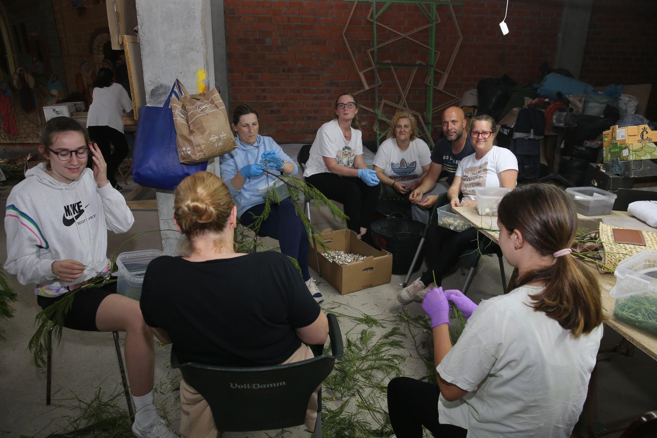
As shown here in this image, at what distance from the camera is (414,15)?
6148mm

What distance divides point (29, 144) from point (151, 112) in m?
7.04

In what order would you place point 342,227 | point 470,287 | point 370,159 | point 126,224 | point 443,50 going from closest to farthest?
1. point 126,224
2. point 470,287
3. point 342,227
4. point 370,159
5. point 443,50

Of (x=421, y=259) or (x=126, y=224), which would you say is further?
(x=421, y=259)

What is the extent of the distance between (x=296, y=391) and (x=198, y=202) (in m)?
0.63

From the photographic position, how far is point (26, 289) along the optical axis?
3045 mm

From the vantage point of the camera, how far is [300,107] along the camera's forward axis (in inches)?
252

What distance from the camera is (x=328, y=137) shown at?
354 cm

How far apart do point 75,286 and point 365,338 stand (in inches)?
60.7

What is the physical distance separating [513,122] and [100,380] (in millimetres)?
5325

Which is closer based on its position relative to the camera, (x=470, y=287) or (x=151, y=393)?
(x=151, y=393)

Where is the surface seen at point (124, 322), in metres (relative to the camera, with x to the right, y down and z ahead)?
(-0.84, 0.43, 1.76)

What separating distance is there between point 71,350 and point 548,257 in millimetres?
2548

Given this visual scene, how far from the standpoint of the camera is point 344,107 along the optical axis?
3.55 m

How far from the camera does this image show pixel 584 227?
217 cm

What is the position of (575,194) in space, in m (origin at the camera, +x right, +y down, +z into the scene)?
(1.36, -0.14, 2.35)

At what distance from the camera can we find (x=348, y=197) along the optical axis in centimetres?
347

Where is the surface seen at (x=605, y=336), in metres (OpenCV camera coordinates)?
(1.70, 0.72, 2.61)

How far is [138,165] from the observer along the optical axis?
2.25 meters

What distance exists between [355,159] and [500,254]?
150 cm

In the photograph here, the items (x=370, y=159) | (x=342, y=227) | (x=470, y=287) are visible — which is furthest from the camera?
(x=370, y=159)

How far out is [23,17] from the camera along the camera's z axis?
24.7 ft

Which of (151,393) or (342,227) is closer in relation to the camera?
(151,393)
